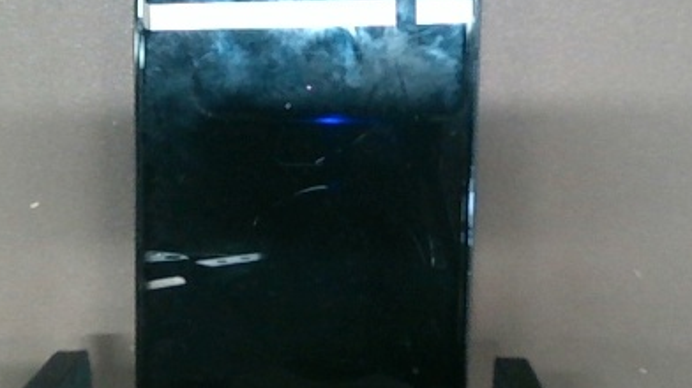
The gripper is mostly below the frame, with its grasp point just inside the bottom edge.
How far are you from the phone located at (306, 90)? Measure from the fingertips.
2.8in
